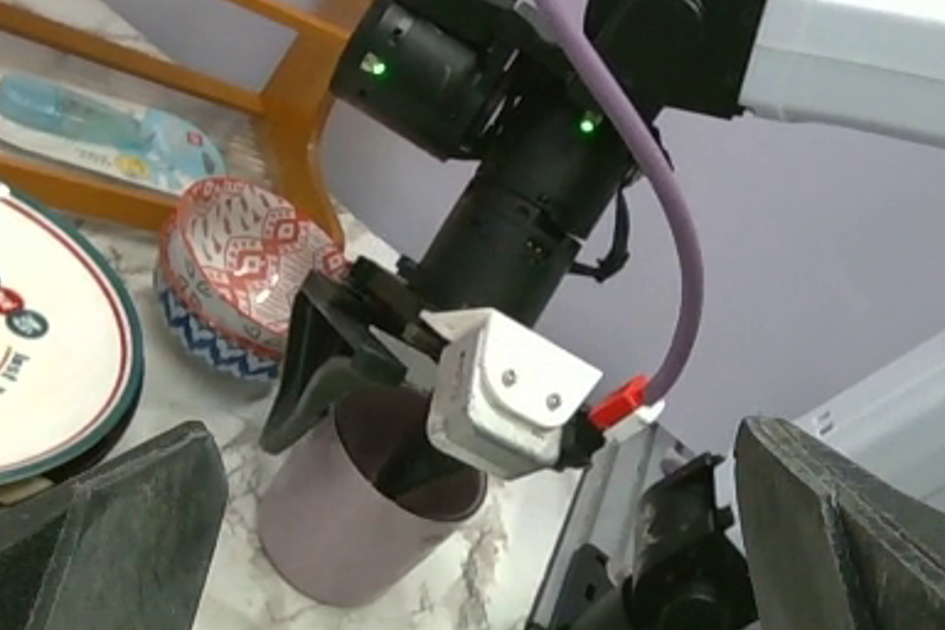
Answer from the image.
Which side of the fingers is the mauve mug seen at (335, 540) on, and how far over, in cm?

8.0 centimetres to the left.

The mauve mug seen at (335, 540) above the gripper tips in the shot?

No.

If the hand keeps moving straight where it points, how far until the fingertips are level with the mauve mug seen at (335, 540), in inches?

5.1 inches.

